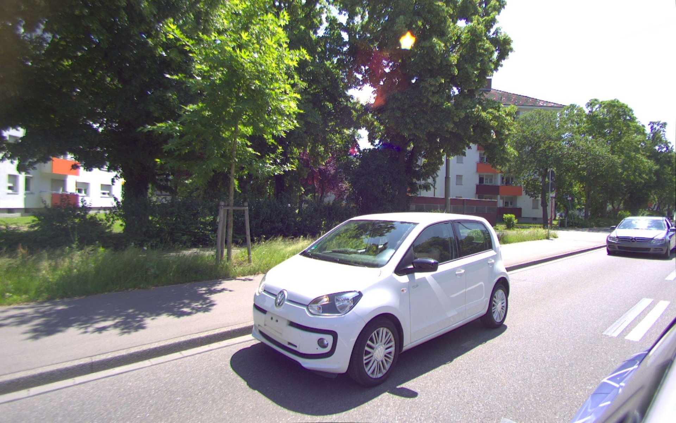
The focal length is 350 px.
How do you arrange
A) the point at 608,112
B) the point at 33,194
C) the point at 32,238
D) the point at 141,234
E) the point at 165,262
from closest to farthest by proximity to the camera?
the point at 165,262 < the point at 32,238 < the point at 141,234 < the point at 33,194 < the point at 608,112

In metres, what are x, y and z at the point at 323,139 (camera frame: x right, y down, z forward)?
(-0.65, -4.11, 22.04)

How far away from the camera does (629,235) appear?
41.9 feet

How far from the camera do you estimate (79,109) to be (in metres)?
10.7

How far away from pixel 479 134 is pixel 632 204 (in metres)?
46.2

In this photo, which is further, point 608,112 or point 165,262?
point 608,112

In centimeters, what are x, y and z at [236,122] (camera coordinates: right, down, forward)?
(-196, -164, 703)

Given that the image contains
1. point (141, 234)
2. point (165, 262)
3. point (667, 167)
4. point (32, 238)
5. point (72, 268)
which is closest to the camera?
point (72, 268)

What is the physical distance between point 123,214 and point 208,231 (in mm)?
2304

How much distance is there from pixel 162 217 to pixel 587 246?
16122 millimetres

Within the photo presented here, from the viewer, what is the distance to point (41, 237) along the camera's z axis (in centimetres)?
809

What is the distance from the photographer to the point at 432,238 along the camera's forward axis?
4.31 meters

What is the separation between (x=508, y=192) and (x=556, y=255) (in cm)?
3553

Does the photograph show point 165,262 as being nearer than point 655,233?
Yes

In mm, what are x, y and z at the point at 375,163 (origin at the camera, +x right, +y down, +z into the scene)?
(1771, -1765, 14670)

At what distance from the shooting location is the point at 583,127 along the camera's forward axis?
32.4 m

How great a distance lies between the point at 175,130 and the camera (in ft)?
22.2

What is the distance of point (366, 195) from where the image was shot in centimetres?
1653

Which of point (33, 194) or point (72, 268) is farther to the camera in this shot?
point (33, 194)

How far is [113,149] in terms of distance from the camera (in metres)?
10.6

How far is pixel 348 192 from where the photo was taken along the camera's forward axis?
1672 cm

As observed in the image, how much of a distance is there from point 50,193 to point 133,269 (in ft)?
96.8

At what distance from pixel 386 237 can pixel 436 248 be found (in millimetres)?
1013
